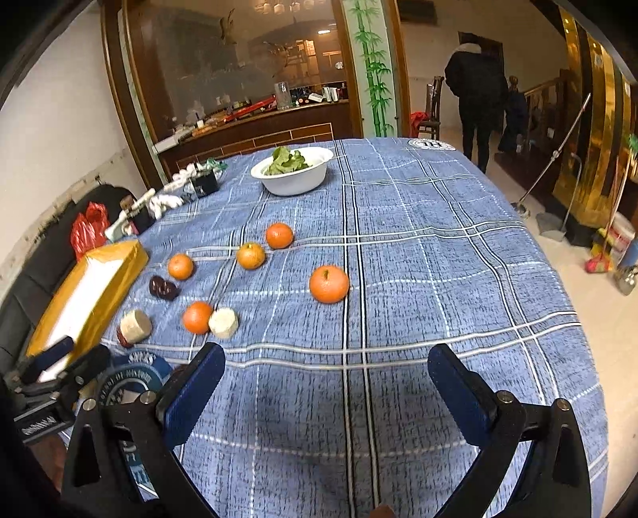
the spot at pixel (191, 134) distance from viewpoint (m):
1.10
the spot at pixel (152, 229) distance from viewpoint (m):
0.42
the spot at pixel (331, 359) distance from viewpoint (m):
0.19
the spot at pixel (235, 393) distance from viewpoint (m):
0.17
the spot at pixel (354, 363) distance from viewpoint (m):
0.18
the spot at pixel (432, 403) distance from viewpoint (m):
0.15
